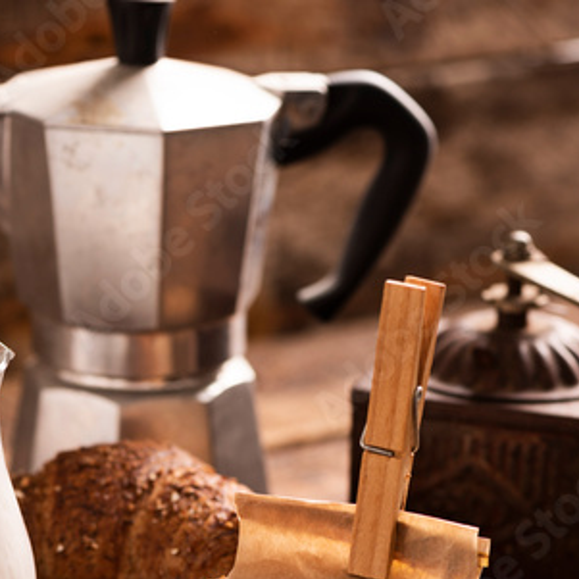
The wooden clothespin less wide than 0.03 m? Reply YES or NO.
YES
Give me a length estimate for the wooden clothespin. Reply in plain English.
Probably 0.074 m.
What's the distance from my viewpoint to the wooden clothespin? Reply in plain English.
Maybe 0.529 m.
